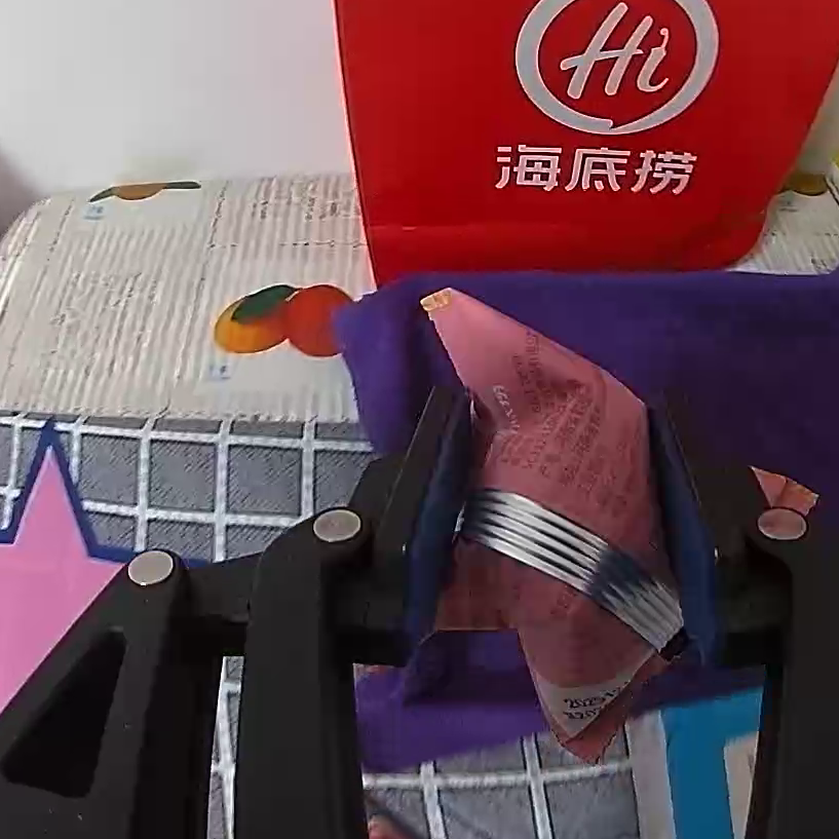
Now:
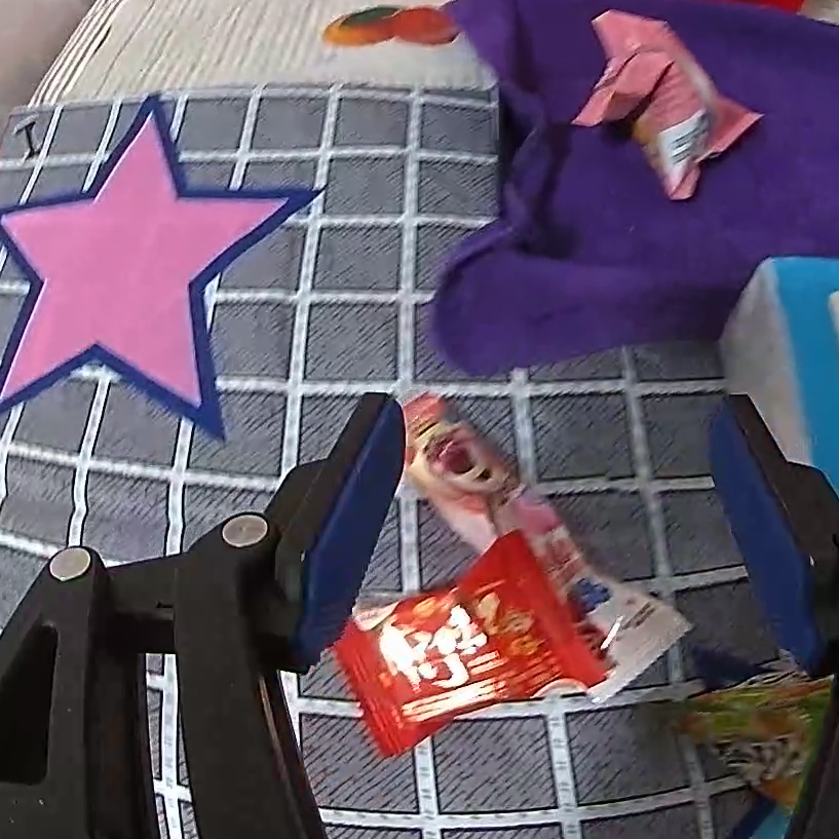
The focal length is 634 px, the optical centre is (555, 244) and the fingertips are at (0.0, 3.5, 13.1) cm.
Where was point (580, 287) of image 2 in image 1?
[473, 726]
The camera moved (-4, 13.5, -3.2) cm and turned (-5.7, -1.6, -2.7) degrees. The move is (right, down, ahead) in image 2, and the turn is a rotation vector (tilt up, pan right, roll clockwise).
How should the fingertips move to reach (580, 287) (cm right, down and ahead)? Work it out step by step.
In image 1: (473, 726)
Lens distortion: too large to triangulate
Depth by eye ≈ 22.1 cm
Right of the camera = (x − centre x) × depth / focal length = (580 − 555) × 22.1 / 634 = 0.9 cm
Down from the camera = (y − centre y) × depth / focal length = (287 − 244) × 22.1 / 634 = 1.5 cm
From the fingertips = (right, down, depth) − fingertips = (0.9, 1.5, 22.1) − (0.0, 3.5, 13.1) = (0.9, -2.0, 9.0) cm
If I closed now, would that point be between the fingertips? no
